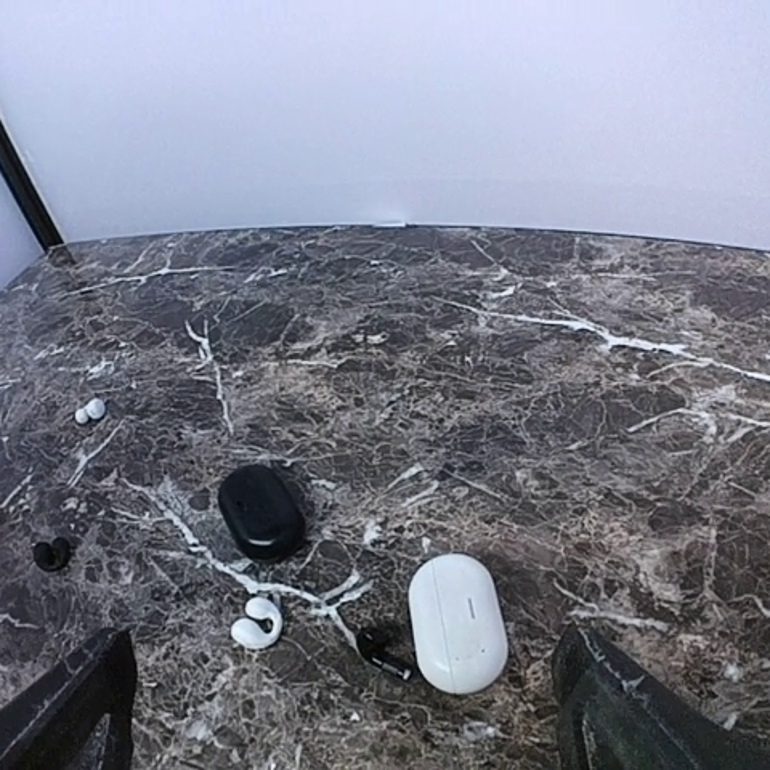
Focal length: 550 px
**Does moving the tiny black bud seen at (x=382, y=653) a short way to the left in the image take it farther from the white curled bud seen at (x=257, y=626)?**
no

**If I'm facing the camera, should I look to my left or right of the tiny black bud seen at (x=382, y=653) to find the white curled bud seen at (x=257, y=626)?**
right

